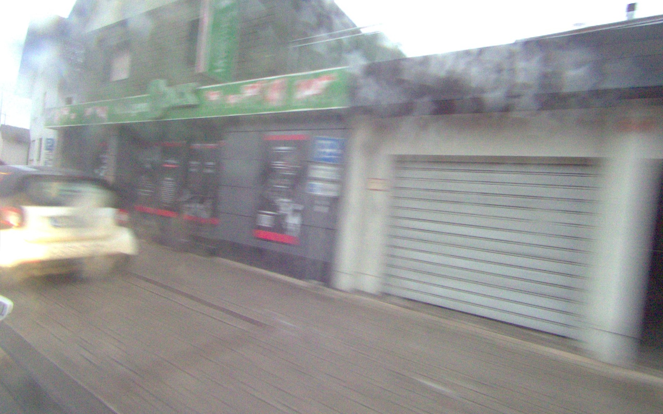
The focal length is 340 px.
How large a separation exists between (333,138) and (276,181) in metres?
1.64

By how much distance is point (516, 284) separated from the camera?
502 cm

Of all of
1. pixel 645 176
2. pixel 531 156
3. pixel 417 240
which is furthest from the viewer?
pixel 417 240

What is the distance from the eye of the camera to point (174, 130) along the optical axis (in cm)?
930

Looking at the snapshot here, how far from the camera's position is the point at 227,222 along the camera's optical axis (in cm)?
730

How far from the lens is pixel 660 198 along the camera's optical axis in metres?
8.91

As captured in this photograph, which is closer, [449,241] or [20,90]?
[449,241]

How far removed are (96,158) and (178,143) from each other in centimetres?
510

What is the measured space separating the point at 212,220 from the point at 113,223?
11.6 ft

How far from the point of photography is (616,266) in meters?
4.02

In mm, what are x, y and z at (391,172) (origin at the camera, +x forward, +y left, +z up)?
(5857, -998, 720)

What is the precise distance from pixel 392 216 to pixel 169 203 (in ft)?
22.0

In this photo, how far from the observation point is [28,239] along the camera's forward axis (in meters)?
4.26

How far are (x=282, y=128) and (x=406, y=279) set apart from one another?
3597 mm

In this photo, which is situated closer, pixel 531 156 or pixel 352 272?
pixel 531 156

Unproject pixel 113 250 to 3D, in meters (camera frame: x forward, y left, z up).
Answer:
(5.02, 3.23, -0.49)

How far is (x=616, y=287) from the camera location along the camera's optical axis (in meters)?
4.00

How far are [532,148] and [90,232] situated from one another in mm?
6284

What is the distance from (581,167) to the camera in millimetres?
4676

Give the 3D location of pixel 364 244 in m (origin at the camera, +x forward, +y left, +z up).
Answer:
(6.02, -0.56, -0.48)

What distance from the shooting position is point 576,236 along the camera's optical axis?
4664 mm

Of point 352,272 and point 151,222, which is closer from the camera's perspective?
point 352,272

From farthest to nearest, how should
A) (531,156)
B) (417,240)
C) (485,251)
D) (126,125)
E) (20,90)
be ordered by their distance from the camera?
(20,90)
(126,125)
(417,240)
(485,251)
(531,156)
